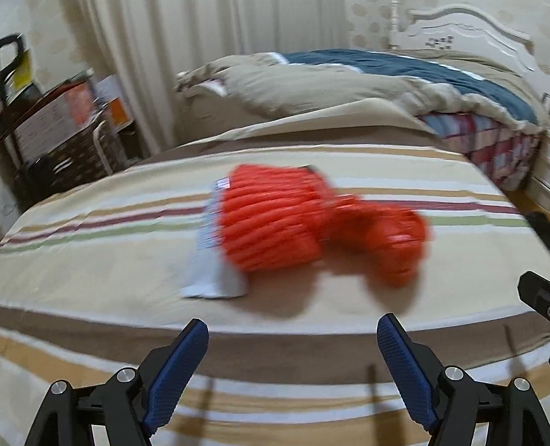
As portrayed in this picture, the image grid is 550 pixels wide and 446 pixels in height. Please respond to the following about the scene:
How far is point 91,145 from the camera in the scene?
31.62 inches

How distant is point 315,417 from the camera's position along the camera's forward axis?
9.8 centimetres

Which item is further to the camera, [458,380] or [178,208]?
[178,208]

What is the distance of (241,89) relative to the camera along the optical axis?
596 millimetres

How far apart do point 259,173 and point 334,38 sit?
2462 mm

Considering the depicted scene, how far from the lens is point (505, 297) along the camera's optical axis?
0.407 feet

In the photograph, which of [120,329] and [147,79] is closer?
[120,329]

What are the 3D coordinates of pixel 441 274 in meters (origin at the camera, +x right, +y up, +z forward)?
(0.112, -0.032, 0.150)

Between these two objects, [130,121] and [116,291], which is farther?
[130,121]

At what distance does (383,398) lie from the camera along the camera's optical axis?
0.100 m

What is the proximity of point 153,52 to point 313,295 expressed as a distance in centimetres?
190.2

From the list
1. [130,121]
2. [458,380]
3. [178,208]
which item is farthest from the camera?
[130,121]

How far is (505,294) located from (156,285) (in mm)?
252

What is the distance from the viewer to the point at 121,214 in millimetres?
257

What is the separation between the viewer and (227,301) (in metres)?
0.157

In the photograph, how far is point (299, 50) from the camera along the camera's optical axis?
6.157ft

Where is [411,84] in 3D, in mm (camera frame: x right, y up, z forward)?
(259, 282, 417)

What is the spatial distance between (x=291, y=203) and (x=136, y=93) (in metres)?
1.847

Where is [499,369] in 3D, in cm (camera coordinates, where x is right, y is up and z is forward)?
(12.8, -7.9, 9.0)

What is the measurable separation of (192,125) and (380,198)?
1569 millimetres

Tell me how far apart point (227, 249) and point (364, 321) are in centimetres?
8.9

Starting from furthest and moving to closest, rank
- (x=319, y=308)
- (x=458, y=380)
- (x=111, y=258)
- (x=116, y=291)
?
1. (x=111, y=258)
2. (x=116, y=291)
3. (x=319, y=308)
4. (x=458, y=380)

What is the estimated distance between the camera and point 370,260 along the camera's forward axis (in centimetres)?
16.9
